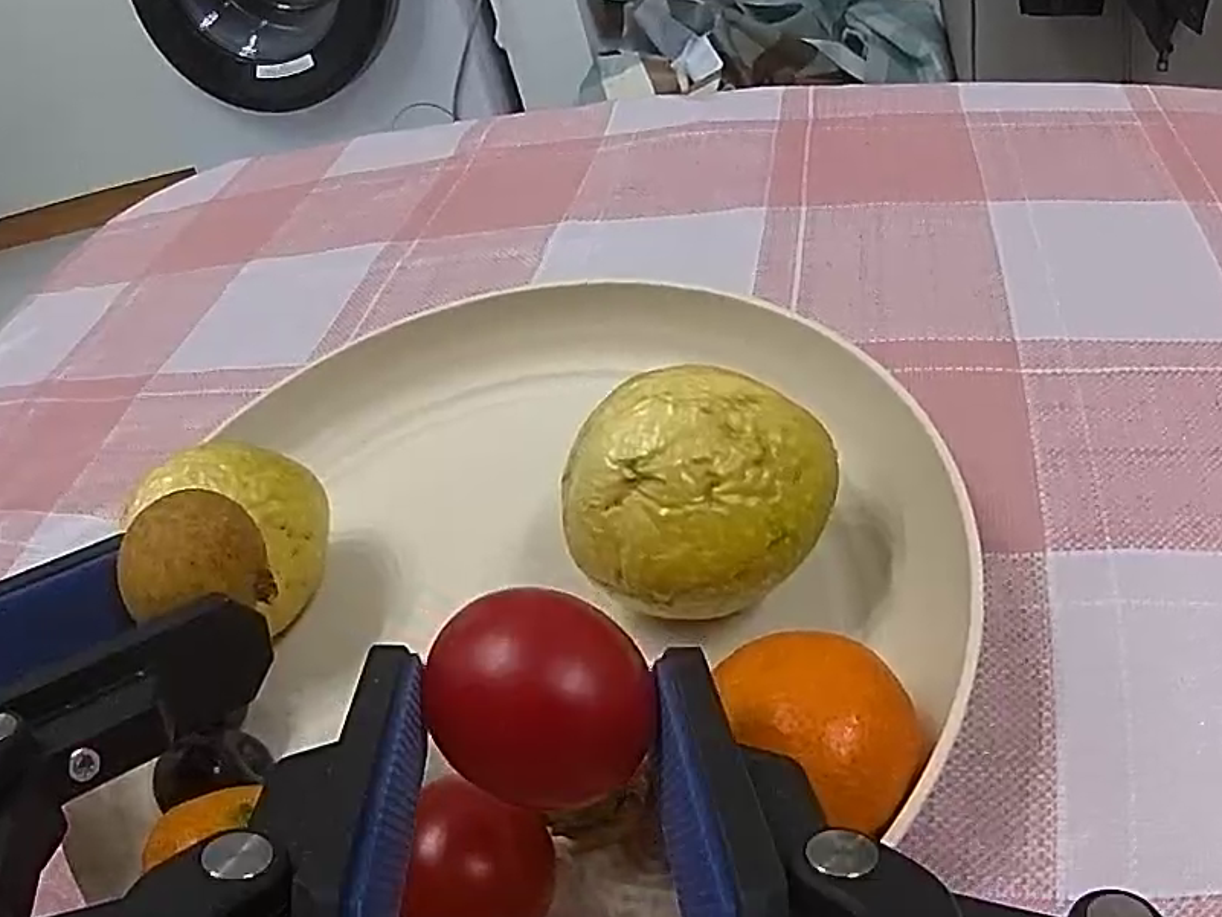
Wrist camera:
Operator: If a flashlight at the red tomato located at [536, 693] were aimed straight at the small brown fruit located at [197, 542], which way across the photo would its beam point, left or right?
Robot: left
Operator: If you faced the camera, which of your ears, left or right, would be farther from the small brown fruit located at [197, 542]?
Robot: left
